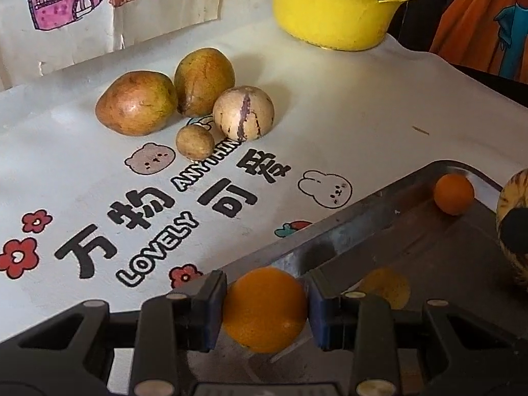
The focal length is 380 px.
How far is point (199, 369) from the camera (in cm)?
16.5
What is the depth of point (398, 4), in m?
0.45
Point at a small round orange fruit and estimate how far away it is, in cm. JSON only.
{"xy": [266, 303], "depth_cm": 13.1}
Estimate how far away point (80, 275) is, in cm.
19.3
